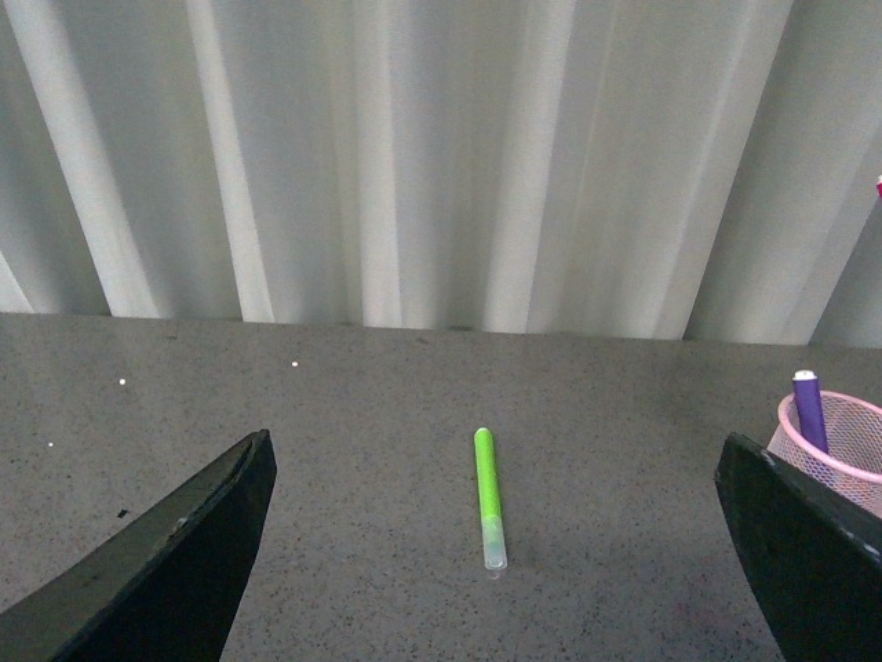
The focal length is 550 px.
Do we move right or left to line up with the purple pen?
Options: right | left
right
